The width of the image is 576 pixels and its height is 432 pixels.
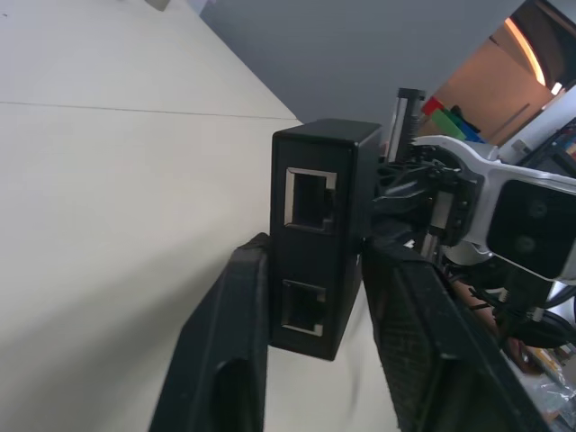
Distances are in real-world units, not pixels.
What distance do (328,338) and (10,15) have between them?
1.389ft

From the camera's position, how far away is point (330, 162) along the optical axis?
80 millimetres

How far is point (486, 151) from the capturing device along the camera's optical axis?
210 mm

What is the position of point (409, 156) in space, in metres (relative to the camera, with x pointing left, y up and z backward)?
(-0.063, 0.032, -0.183)

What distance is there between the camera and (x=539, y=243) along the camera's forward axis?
156mm

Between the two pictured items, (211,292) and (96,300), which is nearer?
(211,292)

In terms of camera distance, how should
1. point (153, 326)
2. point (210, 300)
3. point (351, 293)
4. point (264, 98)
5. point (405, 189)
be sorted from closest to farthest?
point (210, 300) < point (351, 293) < point (405, 189) < point (153, 326) < point (264, 98)

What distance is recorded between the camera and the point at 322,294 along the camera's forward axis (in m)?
0.089

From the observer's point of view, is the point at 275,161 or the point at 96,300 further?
the point at 96,300

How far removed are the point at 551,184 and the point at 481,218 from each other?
3.3 cm

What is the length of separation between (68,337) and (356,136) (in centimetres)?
17.3

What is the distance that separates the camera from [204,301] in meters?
0.068

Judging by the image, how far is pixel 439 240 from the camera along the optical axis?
0.600 ft

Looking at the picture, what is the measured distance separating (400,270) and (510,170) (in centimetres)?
12.8

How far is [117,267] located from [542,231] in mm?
228

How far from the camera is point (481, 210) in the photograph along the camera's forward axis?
17.6 cm

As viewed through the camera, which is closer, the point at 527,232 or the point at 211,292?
the point at 211,292

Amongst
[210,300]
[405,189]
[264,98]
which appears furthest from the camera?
[264,98]

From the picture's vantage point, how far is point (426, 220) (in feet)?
0.590

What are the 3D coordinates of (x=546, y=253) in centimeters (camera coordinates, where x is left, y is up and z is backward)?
(-11.3, -1.6, -15.4)

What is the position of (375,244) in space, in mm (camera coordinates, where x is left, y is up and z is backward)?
(-22, -7, -90)

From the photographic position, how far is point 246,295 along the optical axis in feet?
0.221

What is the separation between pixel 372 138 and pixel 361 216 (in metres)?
0.021
